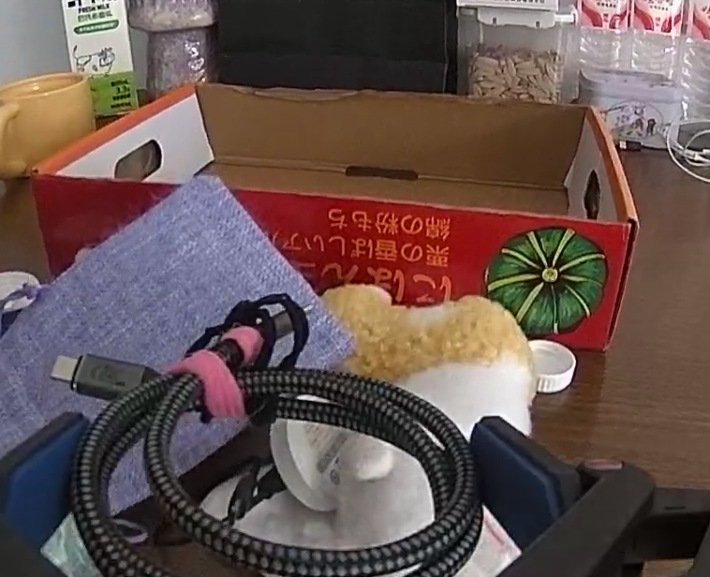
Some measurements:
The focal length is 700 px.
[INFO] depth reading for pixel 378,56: 0.692 metres
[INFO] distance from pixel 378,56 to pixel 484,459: 0.626 metres
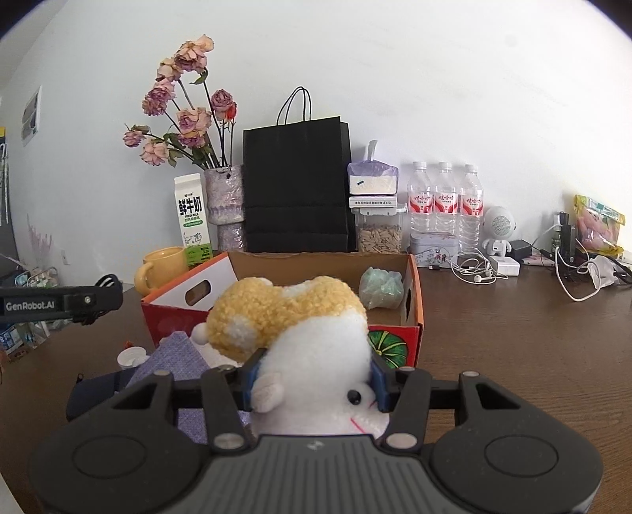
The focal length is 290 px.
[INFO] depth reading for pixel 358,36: 0.544 metres
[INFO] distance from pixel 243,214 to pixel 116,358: 0.481 metres
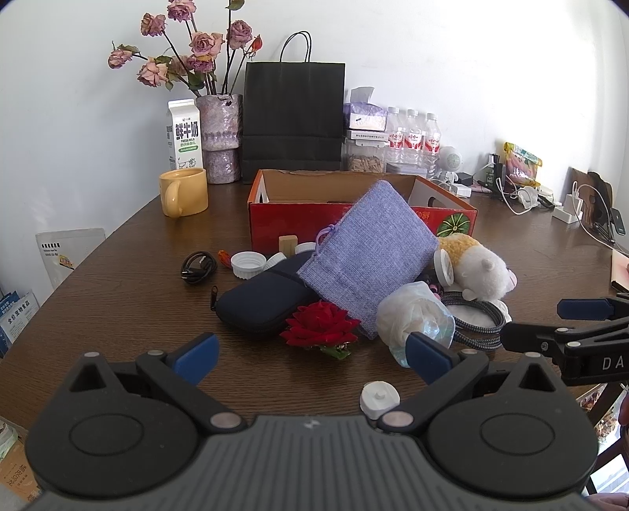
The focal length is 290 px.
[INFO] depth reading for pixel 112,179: 0.781 metres
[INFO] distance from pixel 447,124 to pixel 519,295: 0.700 metres
